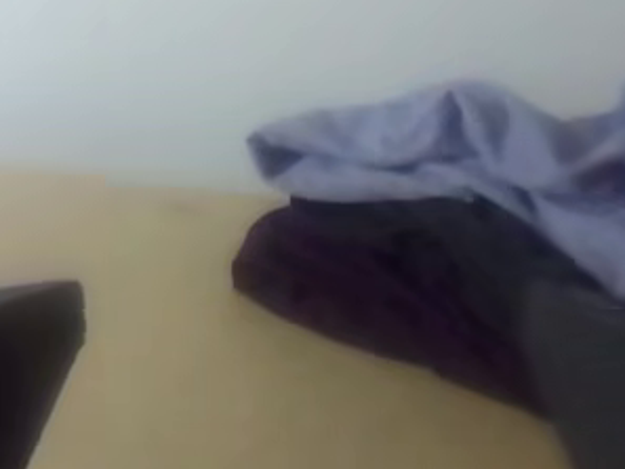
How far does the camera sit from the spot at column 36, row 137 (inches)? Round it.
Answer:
26 inches.
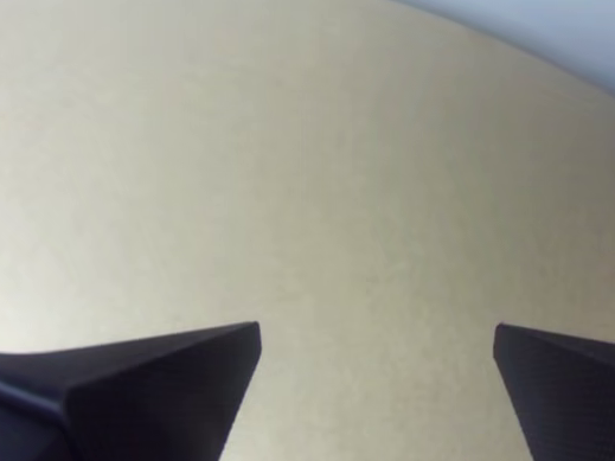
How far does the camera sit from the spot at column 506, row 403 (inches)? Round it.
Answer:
12 inches.
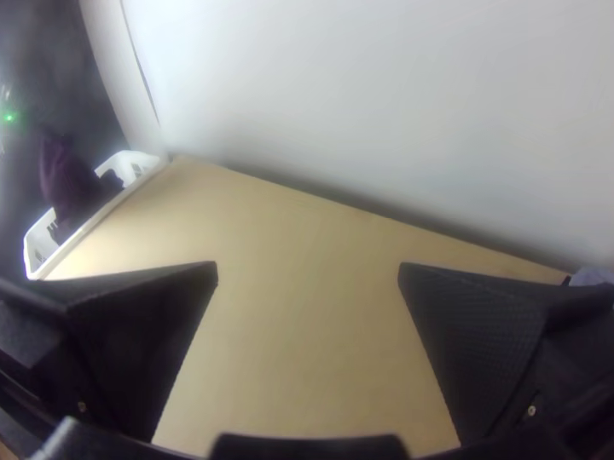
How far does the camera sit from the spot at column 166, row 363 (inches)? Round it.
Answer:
3 inches.
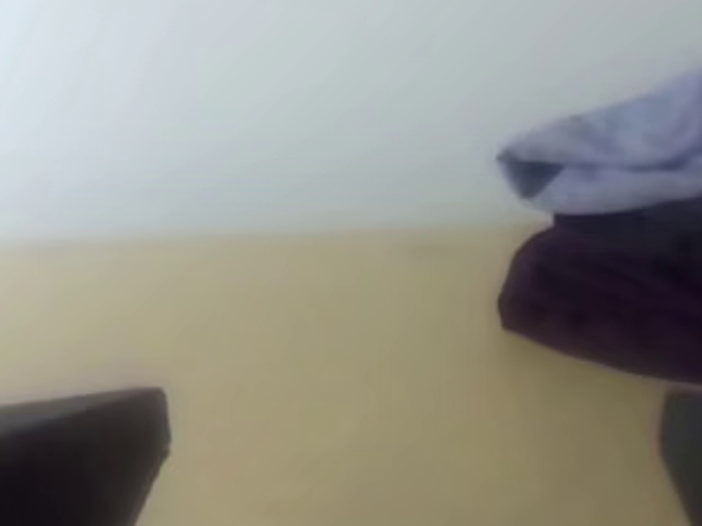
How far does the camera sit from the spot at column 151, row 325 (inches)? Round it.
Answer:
19 inches.
